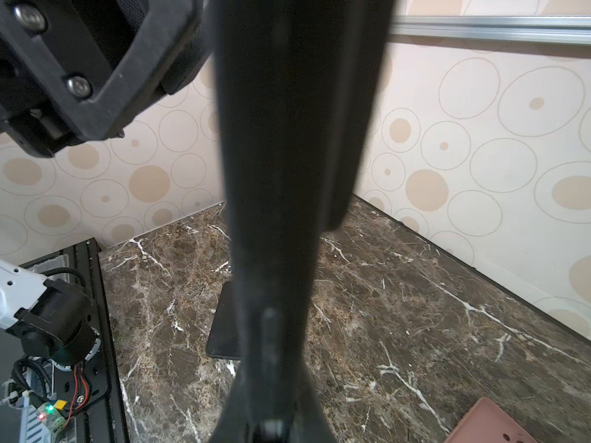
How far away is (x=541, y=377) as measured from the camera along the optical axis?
0.45 meters

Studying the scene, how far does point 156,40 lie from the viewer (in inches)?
2.81

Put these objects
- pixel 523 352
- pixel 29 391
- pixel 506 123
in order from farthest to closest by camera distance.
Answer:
pixel 506 123
pixel 523 352
pixel 29 391

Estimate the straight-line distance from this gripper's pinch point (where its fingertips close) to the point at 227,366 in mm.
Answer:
387

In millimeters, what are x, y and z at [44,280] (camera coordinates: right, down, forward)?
(-375, 83, 336)

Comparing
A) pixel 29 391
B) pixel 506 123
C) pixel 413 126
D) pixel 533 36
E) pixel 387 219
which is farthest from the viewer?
pixel 387 219

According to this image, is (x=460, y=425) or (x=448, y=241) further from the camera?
(x=448, y=241)

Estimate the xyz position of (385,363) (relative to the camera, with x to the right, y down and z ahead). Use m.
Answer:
(0.150, 0.227, 0.442)

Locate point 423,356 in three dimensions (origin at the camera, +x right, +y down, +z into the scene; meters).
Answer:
(0.219, 0.220, 0.455)

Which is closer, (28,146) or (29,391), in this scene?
(28,146)

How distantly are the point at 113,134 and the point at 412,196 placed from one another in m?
0.72

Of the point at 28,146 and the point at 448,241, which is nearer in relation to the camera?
the point at 28,146

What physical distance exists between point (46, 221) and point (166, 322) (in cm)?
39.6

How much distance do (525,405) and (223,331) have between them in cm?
49.0

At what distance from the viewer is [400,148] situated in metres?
0.69

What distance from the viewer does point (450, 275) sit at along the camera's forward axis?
1.944 ft

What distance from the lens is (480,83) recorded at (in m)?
0.51

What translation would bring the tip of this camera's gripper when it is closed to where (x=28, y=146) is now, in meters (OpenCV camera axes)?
(-0.103, -0.079, 0.000)

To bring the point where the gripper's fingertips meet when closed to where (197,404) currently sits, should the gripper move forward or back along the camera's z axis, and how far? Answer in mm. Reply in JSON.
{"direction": "forward", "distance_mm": 280}

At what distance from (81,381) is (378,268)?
60.0 centimetres

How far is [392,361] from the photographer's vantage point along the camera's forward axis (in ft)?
1.46

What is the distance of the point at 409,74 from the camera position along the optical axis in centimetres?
60.2

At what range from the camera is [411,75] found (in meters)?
0.60

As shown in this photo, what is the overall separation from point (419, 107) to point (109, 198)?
0.80m

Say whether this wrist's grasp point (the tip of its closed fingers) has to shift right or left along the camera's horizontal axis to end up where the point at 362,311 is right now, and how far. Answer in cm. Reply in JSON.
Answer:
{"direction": "right", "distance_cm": 14.1}

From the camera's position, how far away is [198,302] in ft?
1.64

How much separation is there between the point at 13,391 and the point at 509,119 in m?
0.96
